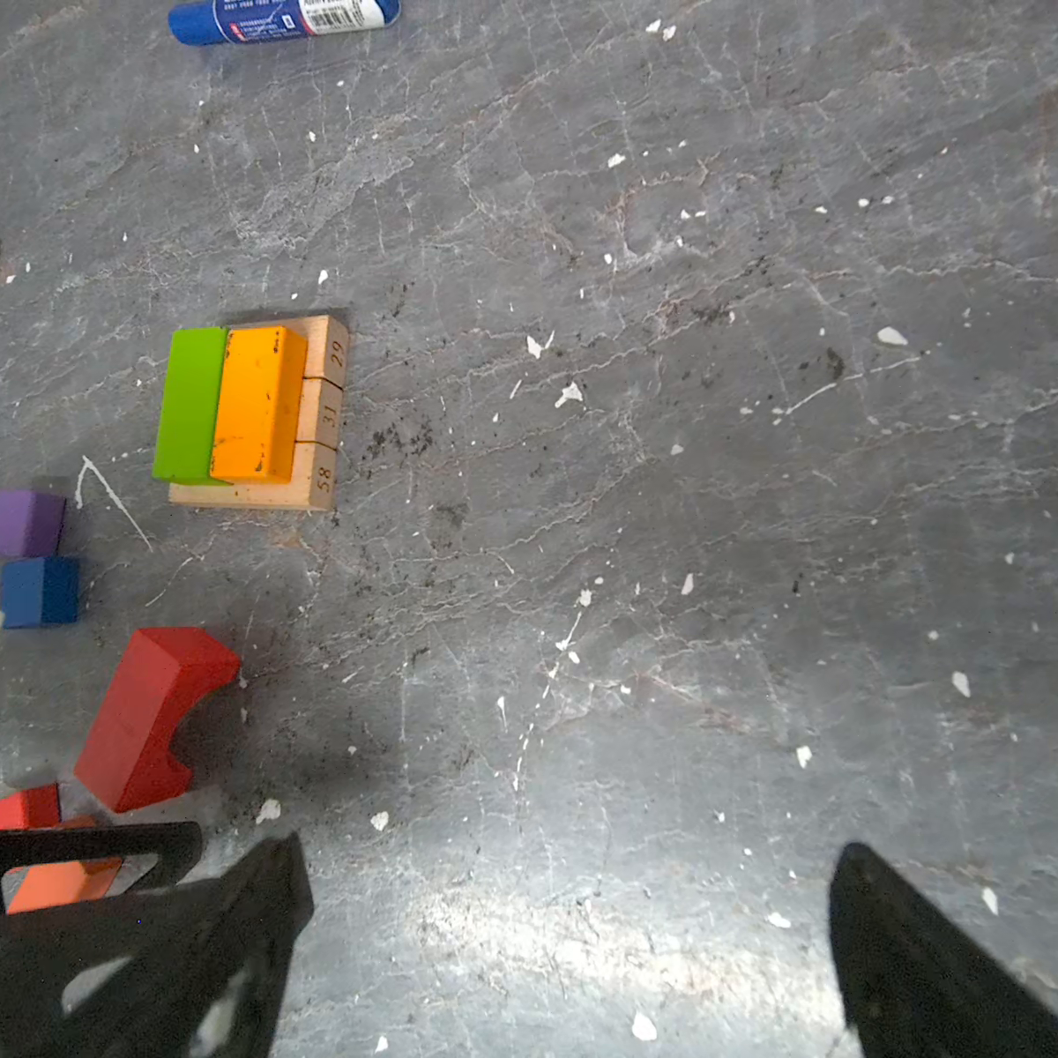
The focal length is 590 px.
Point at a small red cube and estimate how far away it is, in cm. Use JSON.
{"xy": [24, 807], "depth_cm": 26.5}
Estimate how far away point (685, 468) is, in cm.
21.1
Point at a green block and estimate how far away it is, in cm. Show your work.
Pixel: (189, 403)
Endpoints: (186, 483), (194, 329)
Apparent size = √((194 - 186)² + (483 - 329)²) = 154 px
Actual size ≈ 6.1 cm
Distance = focal length · actual size / apparent size = 590 · 6.1 / 154 = 23.4 cm
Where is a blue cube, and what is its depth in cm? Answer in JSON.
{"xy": [41, 592], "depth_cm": 27.7}
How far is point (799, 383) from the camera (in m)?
0.20
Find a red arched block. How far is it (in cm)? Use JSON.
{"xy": [150, 723], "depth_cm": 23.0}
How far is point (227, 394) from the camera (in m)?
0.24
